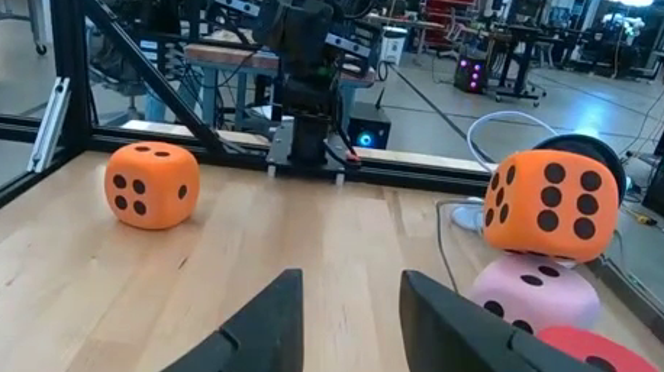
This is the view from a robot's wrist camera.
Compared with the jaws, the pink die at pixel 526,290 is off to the right.
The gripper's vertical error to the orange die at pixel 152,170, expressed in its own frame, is 8 cm down.
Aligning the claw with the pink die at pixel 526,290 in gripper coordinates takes 15 cm right and 12 cm down.
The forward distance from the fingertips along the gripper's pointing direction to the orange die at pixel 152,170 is 39 cm.
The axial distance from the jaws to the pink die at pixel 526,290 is 21 cm.
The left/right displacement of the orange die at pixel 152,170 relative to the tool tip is 18 cm left.
